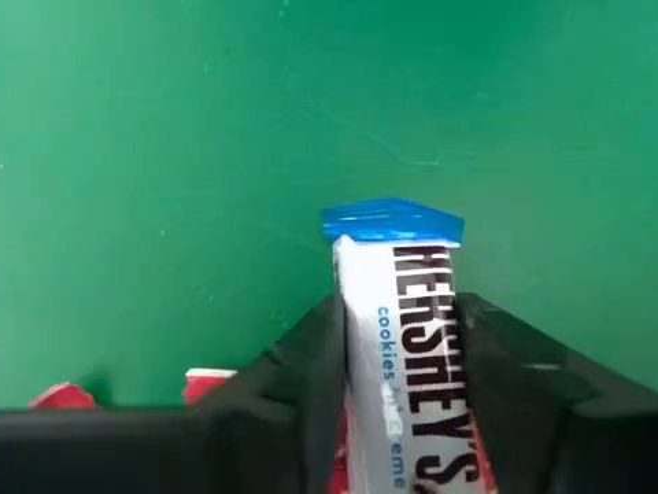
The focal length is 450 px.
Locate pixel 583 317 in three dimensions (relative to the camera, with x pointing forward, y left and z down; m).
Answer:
(0.108, -0.064, 0.018)

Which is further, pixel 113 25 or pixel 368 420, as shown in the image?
pixel 113 25

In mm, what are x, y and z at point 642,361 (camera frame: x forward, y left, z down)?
(106, -78, 29)

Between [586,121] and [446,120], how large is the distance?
0.038m

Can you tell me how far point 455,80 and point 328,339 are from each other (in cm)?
7.7

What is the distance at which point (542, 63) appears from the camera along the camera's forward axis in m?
0.116

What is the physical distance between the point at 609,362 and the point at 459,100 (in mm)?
77

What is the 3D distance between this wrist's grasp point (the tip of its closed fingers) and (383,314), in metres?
0.017

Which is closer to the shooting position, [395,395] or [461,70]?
[395,395]

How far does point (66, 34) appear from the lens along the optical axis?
0.119 meters

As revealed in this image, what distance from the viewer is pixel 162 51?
118 mm

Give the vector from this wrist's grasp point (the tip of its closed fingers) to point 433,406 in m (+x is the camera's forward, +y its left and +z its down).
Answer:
(-0.020, -0.004, 0.014)

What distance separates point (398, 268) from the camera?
3.74 inches

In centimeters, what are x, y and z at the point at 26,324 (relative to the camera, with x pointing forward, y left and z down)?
(11.0, 7.2, 1.8)

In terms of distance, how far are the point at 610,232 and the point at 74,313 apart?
0.135 m

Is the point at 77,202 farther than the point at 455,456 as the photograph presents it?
Yes

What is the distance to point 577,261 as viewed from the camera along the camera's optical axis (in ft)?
0.360

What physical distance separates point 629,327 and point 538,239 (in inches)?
1.25

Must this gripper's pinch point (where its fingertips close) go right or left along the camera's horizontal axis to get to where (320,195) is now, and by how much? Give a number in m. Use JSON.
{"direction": "left", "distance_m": 0.019}

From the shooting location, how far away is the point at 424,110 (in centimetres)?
11.5

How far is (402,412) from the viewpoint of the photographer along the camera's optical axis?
89mm

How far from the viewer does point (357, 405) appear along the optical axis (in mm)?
92

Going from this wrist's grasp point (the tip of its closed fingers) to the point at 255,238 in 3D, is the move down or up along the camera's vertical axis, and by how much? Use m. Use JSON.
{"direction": "up", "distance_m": 0.020}

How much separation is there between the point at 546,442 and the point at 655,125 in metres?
0.095

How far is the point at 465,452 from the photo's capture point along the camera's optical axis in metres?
0.087
